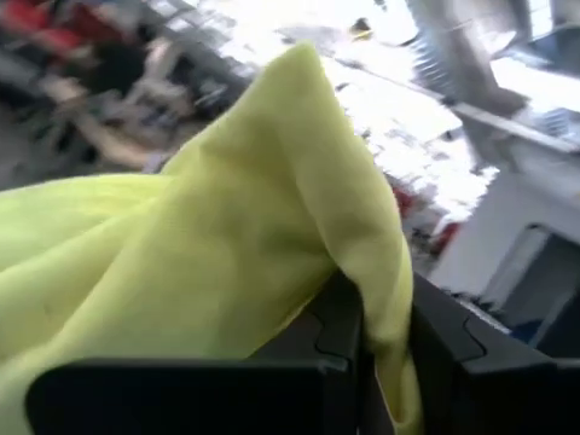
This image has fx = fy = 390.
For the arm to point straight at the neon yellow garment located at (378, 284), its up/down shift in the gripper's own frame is 14 mm up.
